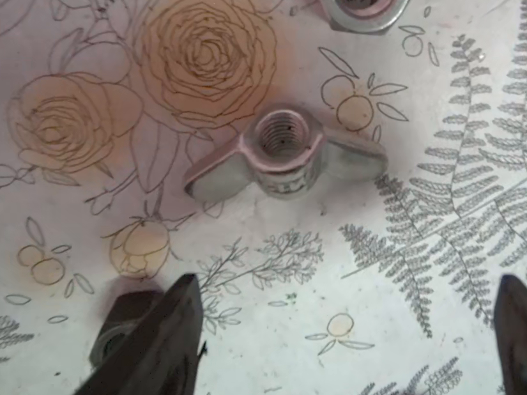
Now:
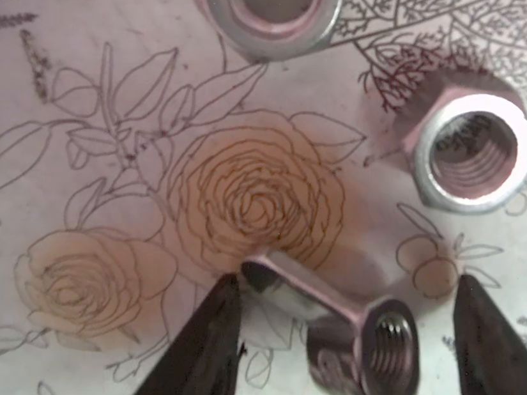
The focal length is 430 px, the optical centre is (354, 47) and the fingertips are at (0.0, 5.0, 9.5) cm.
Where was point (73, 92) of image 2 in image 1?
out of view
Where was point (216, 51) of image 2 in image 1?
out of view
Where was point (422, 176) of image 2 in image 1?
[327, 0]
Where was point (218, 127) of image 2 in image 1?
out of view
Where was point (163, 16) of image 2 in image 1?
out of view
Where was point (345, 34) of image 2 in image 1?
out of view
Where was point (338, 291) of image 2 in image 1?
[267, 111]
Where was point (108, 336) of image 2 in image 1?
[86, 172]
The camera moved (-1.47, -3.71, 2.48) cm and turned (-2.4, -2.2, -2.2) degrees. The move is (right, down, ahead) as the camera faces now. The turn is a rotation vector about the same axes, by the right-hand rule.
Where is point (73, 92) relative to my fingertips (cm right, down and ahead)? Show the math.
Same point in image 1: out of view, so can't triangulate
Depth by eye ≈ 8.4 cm
Right of the camera = (x - centre x) * depth / focal length = (73 - 354) * 8.4 / 430 = -5.5 cm
Down from the camera = (y - centre y) * depth / focal length = (92 - 47) * 8.4 / 430 = 0.9 cm
Offset = (right, down, depth) - fingertips = (-5.5, 0.9, 8.4) - (0.0, 5.0, 9.5) = (-5.5, -4.1, -1.1) cm
Is that point where the fingertips would close? no
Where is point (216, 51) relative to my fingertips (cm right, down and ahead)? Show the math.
Same point in image 1: out of view, so can't triangulate
Depth by eye ≈ 8.4 cm
Right of the camera = (x - centre x) * depth / focal length = (216 - 354) * 8.4 / 430 = -2.7 cm
Down from the camera = (y - centre y) * depth / focal length = (51 - 47) * 8.4 / 430 = 0.1 cm
Offset = (right, down, depth) - fingertips = (-2.7, 0.1, 8.4) - (0.0, 5.0, 9.5) = (-2.7, -4.9, -1.1) cm
Is that point where the fingertips would close? no
